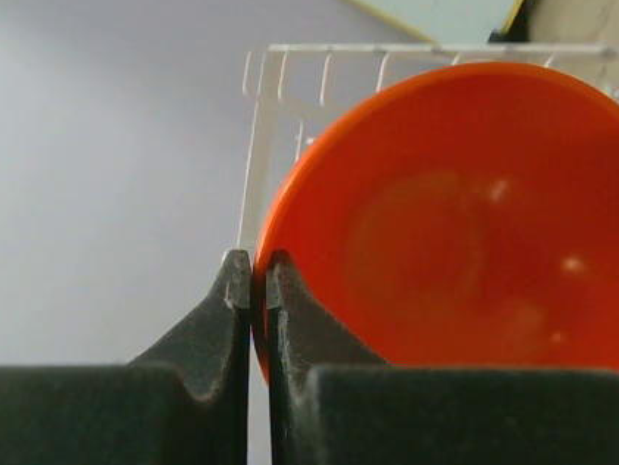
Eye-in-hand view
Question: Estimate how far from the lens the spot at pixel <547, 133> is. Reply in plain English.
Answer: In camera coordinates, the spot at pixel <547, 133> has a depth of 15.1cm.

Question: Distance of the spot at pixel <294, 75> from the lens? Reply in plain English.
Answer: Looking through the camera, the spot at pixel <294, 75> is about 61.6cm away.

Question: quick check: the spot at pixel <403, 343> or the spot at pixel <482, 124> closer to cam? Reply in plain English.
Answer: Of the spot at pixel <482, 124> and the spot at pixel <403, 343>, the one nearer the lens is the spot at pixel <482, 124>.

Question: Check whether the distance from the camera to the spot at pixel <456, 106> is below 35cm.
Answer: yes

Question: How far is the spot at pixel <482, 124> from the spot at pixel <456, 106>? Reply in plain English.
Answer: The Euclidean distance from the spot at pixel <482, 124> to the spot at pixel <456, 106> measures 1.1cm.

